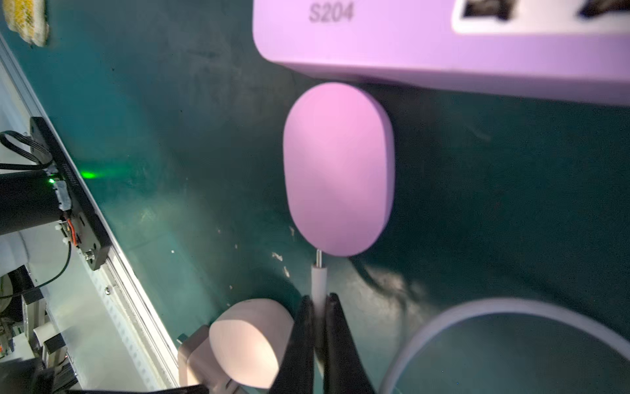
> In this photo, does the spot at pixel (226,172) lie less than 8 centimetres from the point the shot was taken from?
No.
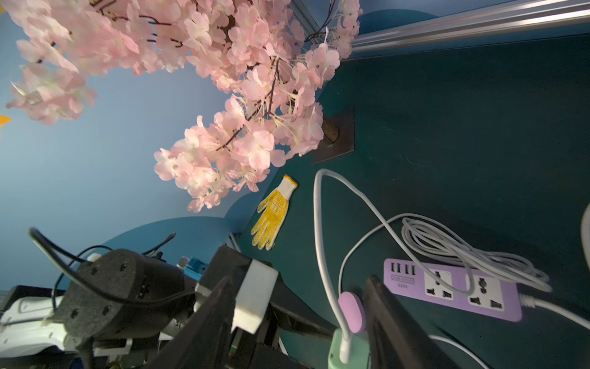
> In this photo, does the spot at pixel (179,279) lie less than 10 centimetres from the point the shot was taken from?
No.
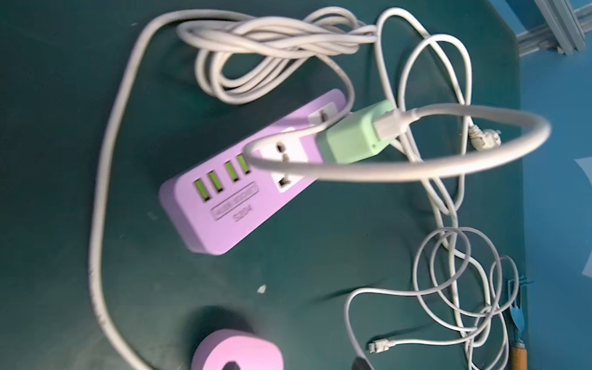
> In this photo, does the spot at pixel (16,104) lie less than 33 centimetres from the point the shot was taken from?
Yes.
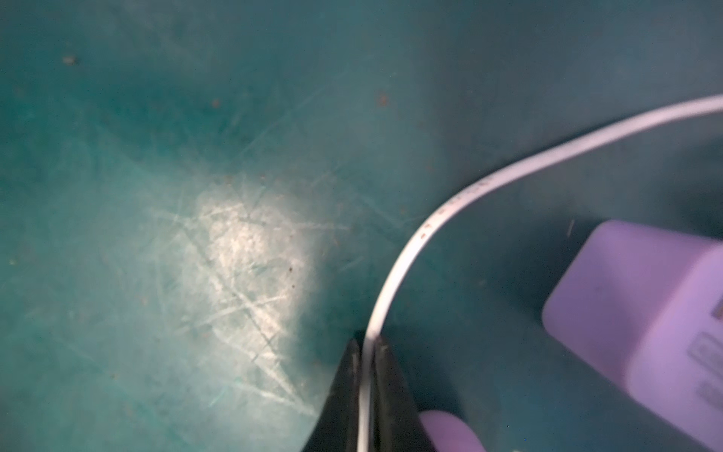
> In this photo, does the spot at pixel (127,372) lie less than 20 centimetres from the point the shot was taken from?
Yes.
